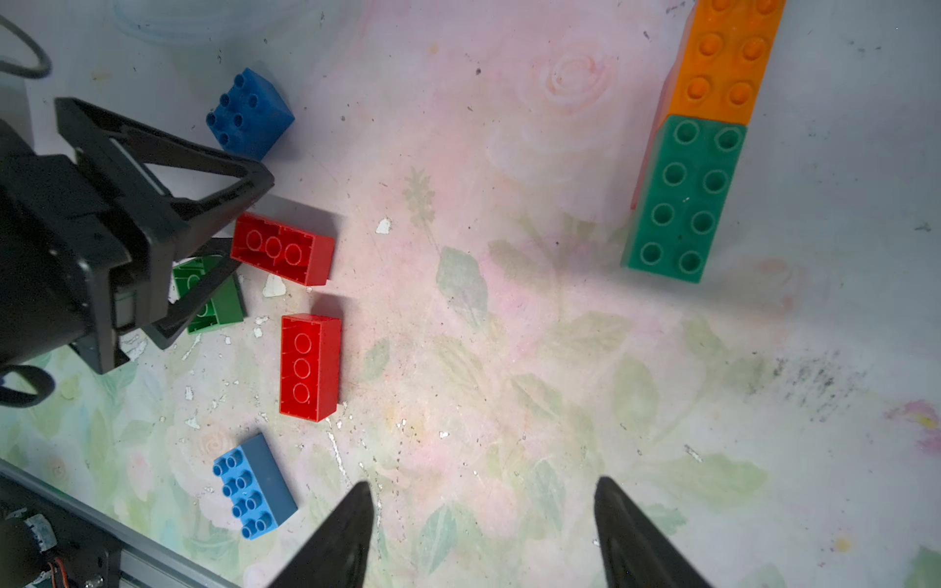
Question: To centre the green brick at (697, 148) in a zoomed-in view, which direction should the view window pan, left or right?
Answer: right

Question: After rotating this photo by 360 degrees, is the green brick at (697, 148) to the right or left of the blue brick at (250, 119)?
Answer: right

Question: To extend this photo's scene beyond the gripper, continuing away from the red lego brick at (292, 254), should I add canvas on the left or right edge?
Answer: right

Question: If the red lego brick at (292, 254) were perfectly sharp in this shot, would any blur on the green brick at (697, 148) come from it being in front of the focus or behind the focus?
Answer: in front of the focus

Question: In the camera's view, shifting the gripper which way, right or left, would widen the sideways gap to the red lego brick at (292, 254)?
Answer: right

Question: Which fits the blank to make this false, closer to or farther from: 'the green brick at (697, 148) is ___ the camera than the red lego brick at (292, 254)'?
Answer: farther from

